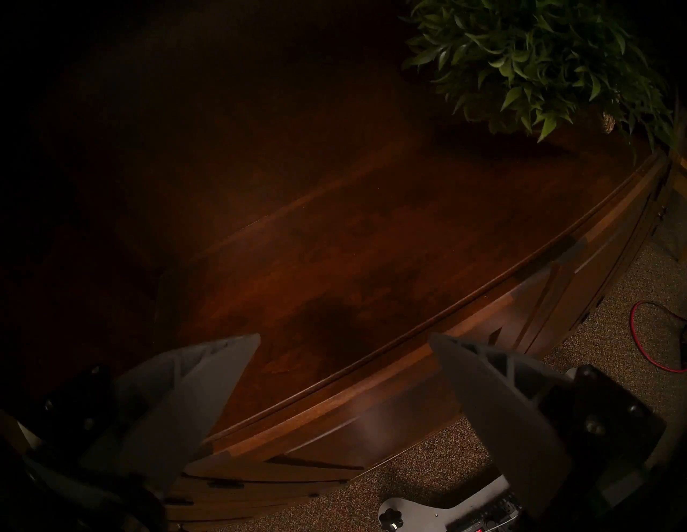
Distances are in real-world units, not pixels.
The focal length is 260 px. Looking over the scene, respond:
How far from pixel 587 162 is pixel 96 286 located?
654mm

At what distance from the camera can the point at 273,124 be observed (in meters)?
0.327

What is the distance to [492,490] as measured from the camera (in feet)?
1.848

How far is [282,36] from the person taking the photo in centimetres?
26.5

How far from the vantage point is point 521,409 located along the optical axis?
0.191 feet

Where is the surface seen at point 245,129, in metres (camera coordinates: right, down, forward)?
(-0.124, -0.178, 0.317)

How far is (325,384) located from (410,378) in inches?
3.43

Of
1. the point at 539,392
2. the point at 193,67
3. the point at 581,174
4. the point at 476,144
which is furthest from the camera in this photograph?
the point at 476,144

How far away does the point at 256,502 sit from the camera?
416mm

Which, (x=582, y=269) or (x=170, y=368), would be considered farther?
(x=582, y=269)

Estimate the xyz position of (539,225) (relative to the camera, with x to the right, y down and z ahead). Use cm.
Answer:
(21.1, -4.5, 25.7)

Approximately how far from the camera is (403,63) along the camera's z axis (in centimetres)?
32.8

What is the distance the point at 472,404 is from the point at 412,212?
0.269 meters

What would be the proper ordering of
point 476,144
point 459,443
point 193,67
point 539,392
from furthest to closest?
point 459,443 > point 476,144 > point 193,67 > point 539,392

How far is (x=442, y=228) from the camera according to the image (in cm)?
29.0

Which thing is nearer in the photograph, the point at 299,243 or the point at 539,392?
the point at 539,392

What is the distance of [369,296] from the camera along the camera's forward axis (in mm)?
260

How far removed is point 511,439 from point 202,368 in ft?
0.302

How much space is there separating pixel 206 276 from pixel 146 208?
124mm

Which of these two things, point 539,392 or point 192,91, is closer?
point 539,392

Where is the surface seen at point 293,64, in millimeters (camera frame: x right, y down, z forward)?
(-60, -250, 290)

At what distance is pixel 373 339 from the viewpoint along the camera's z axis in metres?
0.231

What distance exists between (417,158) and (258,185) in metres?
0.245
